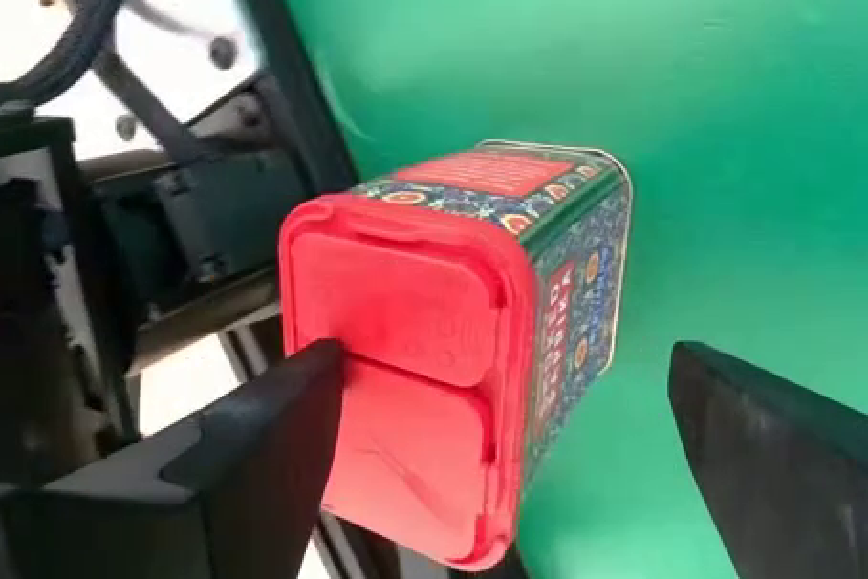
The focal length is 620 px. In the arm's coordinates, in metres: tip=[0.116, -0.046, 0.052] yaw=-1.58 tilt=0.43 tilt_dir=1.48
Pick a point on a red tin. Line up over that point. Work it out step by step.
Red tin: at (457, 339)
Where the gripper would land: (491, 367)
Error right in the image ~ -0.002 m
Error up in the image ~ 0.010 m
Image right, in the arm's axes = (cos(yaw), sin(yaw)) = (cos(-1.58), sin(-1.58)) = (-0.009, -1.000)
Image up, in the arm's axes = (-sin(yaw), cos(yaw)) = (1.000, -0.009)
Move = error right * image right + error up * image up = -0.002 * (-0.009, -1.000) + 0.010 * (1.000, -0.009) = (0.010, 0.002) m
Goal = tip + move = (0.116, -0.046) + (0.010, 0.002) = (0.126, -0.044) m
Length of the move = sqrt(0.010**2 + 0.002**2) = 0.010 m
Lined up before the move (within 0.02 m)? 0.010 < 0.02, so yes
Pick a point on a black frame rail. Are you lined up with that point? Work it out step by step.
Black frame rail: at (266, 23)
Where the gripper would land: (491, 367)
Error right in the image ~ -0.094 m
Error up in the image ~ 0.062 m
Image right, in the arm's axes = (cos(yaw), sin(yaw)) = (cos(-1.58), sin(-1.58)) = (-0.009, -1.000)
Image up, in the arm's axes = (-sin(yaw), cos(yaw)) = (1.000, -0.009)
Move = error right * image right + error up * image up = -0.094 * (-0.009, -1.000) + 0.062 * (1.000, -0.009) = (0.063, 0.093) m
Goal = tip + move = (0.116, -0.046) + (0.063, 0.093) = (0.179, 0.047) m
Length of the move = sqrt(0.063**2 + 0.093**2) = 0.112 m
Lined up (within 0.02 m)? 0.112 >= 0.02, so no
